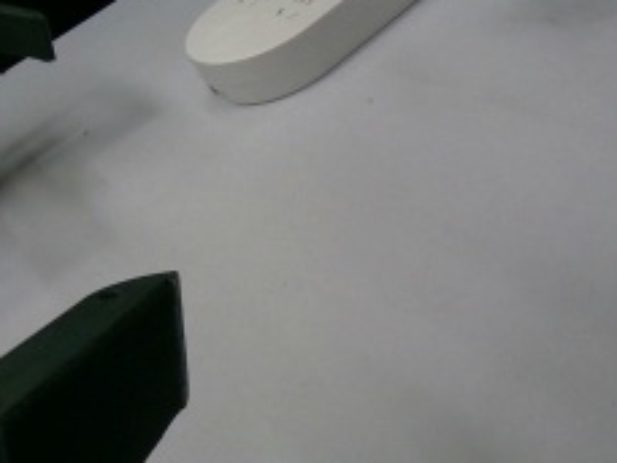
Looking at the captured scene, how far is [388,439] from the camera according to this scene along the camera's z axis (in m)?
0.18

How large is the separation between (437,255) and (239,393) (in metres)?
0.09

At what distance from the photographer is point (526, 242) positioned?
20.6cm

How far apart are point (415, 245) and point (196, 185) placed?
0.14 m

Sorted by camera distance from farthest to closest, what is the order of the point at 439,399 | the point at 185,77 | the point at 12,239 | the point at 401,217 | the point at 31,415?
the point at 185,77, the point at 12,239, the point at 401,217, the point at 439,399, the point at 31,415

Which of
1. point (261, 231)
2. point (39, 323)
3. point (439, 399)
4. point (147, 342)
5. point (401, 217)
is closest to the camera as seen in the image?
point (147, 342)

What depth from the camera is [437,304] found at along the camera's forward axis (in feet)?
0.68

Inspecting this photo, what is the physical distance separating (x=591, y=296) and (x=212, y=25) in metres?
0.28

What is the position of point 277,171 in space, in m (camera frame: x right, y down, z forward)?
(-0.014, -0.029, 0.298)

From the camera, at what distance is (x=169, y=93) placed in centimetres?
40.3

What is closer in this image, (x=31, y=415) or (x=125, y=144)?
(x=31, y=415)

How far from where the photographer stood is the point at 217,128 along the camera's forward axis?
35.0 centimetres

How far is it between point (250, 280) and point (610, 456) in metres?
0.16

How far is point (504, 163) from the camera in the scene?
0.24 metres

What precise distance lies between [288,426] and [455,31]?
0.23 m

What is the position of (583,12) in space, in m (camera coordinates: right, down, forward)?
(0.138, -0.111, 0.280)

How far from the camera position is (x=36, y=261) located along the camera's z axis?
1.098ft

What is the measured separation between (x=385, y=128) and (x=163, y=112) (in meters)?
0.17

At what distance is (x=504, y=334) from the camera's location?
18.7 cm

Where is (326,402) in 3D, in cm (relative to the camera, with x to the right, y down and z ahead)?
(0.7, 5.8, 20.1)

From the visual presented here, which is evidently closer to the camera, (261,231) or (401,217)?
(401,217)

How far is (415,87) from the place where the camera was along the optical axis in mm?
297

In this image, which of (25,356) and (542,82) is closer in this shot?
(25,356)
